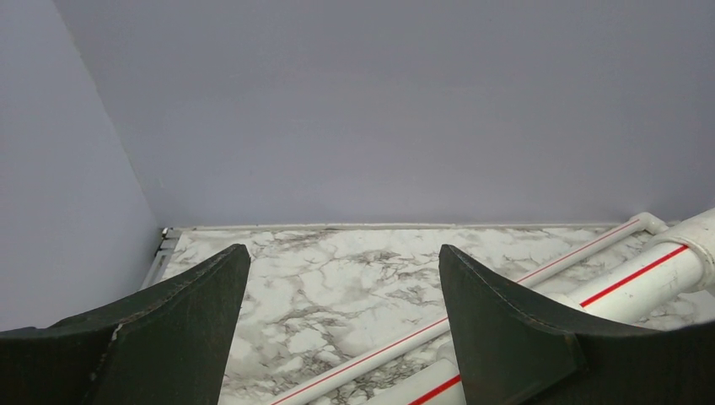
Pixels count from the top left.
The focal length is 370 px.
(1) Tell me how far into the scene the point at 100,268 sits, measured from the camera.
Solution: Around 57.1cm
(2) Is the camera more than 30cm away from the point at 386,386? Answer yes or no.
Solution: Yes
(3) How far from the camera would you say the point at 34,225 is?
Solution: Around 44.7cm
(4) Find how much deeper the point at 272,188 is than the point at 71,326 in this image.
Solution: Around 64.5cm
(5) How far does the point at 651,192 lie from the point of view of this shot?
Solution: Around 76.0cm
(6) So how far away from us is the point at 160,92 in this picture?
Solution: Around 57.8cm
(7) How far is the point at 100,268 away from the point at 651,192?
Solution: Around 104.9cm
